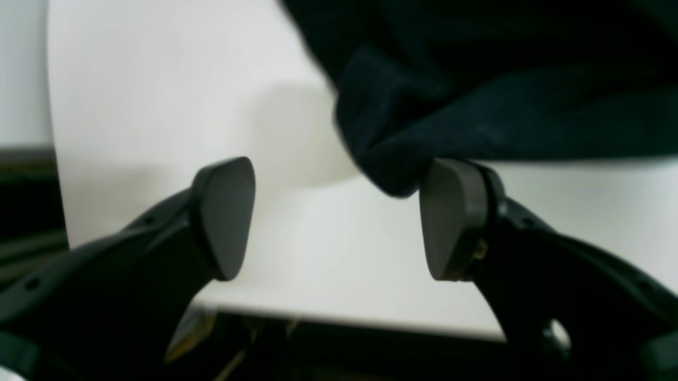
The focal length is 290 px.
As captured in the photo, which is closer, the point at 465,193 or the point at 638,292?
the point at 638,292

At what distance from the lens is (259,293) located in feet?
0.743

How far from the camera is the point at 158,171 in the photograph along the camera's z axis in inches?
9.62

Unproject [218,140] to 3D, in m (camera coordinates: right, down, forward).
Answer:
(-0.098, -0.041, 0.223)

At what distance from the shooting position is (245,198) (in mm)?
105

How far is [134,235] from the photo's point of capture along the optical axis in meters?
0.064

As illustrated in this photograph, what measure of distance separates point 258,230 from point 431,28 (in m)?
0.176

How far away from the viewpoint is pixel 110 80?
249 millimetres

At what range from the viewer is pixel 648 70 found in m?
0.130

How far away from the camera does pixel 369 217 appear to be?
7.71 inches

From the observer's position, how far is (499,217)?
0.073 m

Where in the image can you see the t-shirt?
[403, 159]

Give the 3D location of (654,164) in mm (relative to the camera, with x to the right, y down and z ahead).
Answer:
(165, -15, 150)

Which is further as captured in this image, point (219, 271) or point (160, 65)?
point (160, 65)

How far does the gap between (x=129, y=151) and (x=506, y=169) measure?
0.963ft

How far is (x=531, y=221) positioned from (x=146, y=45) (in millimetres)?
292

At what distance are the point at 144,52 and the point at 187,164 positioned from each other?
99mm

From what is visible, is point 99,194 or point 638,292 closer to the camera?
point 638,292
